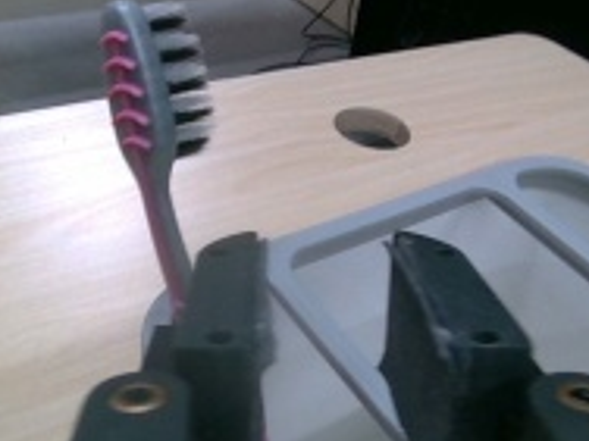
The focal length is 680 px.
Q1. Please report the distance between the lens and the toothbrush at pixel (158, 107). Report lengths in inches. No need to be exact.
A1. 5

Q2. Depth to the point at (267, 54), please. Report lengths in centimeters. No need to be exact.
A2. 187

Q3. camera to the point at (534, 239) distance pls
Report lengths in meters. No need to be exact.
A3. 0.19

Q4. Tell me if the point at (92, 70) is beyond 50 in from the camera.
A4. Yes

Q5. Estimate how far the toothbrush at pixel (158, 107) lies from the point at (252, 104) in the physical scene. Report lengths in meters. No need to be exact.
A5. 0.30

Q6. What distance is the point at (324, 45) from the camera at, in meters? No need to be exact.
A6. 1.97

